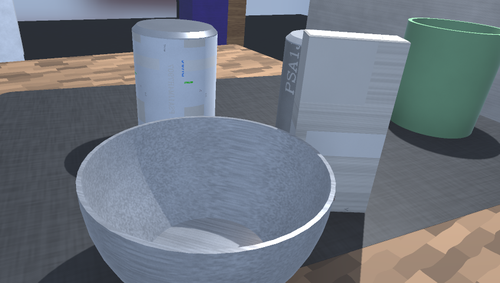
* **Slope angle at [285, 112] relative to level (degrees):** 90°
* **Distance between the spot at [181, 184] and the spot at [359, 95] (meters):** 0.133 m
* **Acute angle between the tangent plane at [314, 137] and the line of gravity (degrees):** 0°
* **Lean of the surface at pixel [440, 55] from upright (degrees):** 1°
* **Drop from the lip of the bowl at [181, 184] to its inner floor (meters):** 0.066 m
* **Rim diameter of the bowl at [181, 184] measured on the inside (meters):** 0.125 m
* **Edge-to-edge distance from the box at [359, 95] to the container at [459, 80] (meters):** 0.175 m
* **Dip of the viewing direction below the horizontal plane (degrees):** 27°
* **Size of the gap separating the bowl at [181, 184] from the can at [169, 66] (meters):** 0.071 m
